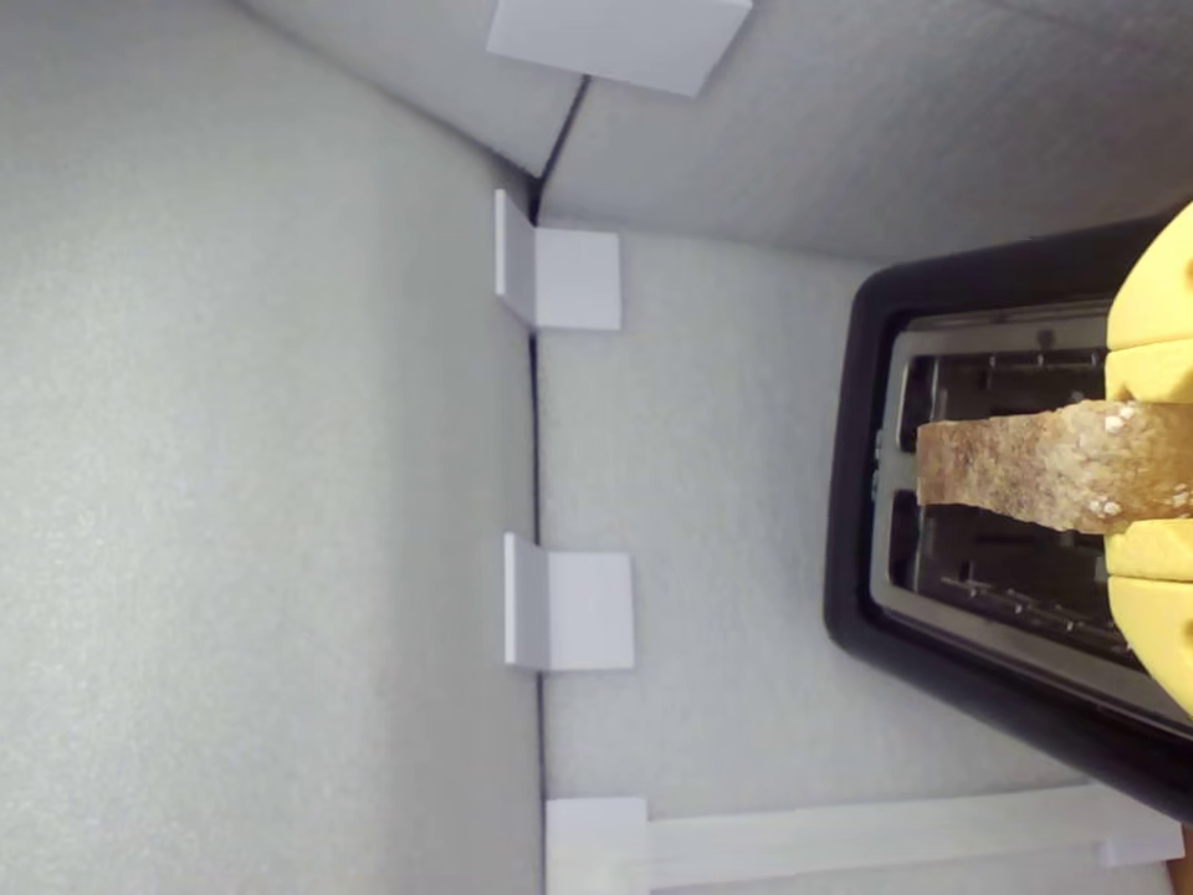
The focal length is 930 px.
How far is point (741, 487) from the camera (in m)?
0.607
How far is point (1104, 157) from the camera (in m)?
0.582
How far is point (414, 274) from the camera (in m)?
0.486
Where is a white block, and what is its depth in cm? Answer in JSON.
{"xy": [639, 41], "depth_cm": 47.0}
